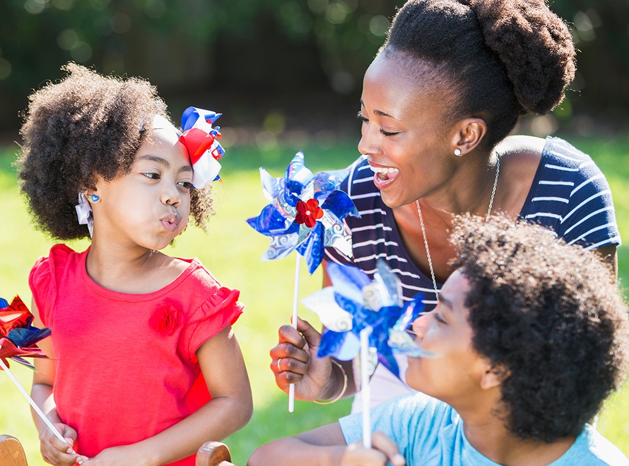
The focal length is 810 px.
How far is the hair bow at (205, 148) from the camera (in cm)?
260.7
